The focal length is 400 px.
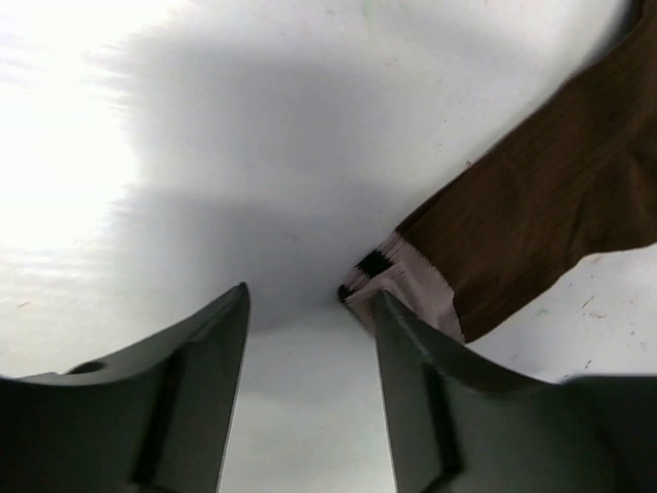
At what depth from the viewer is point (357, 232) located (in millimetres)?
163

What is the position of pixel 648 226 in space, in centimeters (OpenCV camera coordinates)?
(15.7, -1.1, 19.4)

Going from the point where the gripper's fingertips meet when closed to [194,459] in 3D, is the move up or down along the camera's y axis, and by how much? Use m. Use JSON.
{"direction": "down", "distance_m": 0.034}

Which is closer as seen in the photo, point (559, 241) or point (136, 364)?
point (136, 364)

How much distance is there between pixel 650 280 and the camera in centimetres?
23.0

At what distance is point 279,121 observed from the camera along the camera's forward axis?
5.36 inches

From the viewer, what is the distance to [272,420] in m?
0.194

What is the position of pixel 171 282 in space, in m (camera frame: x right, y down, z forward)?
(-0.058, 0.013, 0.150)

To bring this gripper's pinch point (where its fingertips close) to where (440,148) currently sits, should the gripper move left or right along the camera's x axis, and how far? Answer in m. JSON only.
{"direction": "right", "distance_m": 0.051}

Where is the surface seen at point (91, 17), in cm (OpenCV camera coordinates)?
(-6.5, -6.4, 11.1)

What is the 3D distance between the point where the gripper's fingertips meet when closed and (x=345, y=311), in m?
0.034

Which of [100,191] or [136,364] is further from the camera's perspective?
[100,191]

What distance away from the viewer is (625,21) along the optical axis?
15.6 centimetres

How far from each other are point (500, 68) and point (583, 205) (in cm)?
7.7

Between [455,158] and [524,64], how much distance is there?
0.140 ft

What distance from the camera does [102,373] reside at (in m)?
0.070

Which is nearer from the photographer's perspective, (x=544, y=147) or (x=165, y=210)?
(x=165, y=210)

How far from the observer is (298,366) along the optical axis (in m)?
0.184

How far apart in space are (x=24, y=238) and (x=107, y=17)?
74 mm

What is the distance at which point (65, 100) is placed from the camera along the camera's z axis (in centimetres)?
11.7

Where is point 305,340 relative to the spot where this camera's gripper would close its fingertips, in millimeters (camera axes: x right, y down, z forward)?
(-4, 23, 30)

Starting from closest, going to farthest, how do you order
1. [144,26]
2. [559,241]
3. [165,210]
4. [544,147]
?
[144,26], [165,210], [544,147], [559,241]

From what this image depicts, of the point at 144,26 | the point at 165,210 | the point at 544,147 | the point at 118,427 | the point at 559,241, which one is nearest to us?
the point at 118,427

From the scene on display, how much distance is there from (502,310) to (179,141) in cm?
16.6

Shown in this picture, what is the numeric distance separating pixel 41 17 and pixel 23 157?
0.040 metres

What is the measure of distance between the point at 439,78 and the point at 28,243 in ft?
0.500

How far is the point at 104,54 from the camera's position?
0.115m
